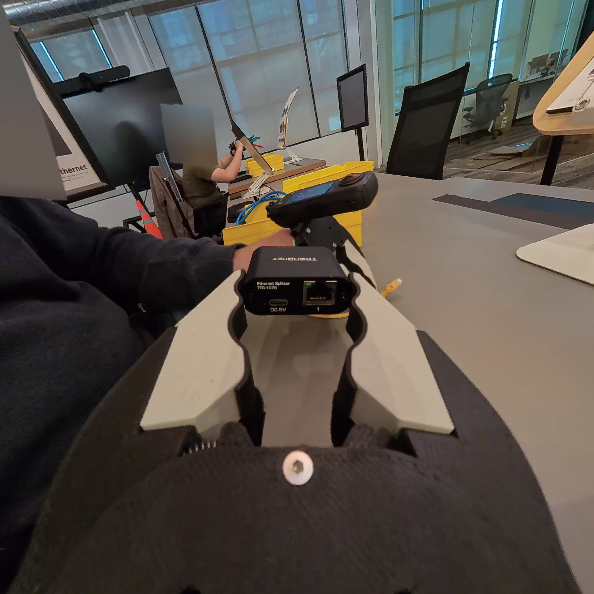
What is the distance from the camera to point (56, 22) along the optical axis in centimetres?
310.2

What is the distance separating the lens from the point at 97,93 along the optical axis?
110.36 inches

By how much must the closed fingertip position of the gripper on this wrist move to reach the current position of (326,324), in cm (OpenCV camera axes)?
(4.0, 5.4, 19.3)

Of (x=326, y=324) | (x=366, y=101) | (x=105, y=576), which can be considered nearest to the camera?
(x=105, y=576)

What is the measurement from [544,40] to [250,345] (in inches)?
305.77

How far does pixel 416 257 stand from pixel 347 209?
9.87 inches

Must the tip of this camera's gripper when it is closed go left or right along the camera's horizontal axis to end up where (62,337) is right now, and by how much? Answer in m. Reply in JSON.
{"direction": "left", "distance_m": 0.206}

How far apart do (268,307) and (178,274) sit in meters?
0.283

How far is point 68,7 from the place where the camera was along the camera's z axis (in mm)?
2949

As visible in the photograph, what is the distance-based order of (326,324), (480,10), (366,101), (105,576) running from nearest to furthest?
1. (105,576)
2. (326,324)
3. (366,101)
4. (480,10)

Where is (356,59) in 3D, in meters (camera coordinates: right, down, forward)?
(1.051, -4.162, 4.374)

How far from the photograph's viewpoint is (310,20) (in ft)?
13.232

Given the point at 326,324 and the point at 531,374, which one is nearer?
the point at 531,374

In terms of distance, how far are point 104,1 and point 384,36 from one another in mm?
3935

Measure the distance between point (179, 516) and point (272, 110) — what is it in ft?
18.400

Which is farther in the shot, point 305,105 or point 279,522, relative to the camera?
point 305,105

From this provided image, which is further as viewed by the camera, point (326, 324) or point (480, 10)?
point (480, 10)

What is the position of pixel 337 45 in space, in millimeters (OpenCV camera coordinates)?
(684, -4299, 4256)

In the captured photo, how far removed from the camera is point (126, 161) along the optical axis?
3134mm

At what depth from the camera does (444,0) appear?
13.515 ft

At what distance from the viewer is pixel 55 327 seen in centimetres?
22.0

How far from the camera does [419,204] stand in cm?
66.6

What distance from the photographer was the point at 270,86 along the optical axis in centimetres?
431.5

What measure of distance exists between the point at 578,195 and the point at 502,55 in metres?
6.808

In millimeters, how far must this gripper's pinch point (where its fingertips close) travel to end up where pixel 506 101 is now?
6687

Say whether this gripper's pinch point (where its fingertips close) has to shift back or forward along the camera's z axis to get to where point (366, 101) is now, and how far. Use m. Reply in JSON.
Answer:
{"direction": "forward", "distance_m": 1.428}

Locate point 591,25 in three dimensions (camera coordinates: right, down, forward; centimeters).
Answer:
(132.0, -121.7, 111.6)
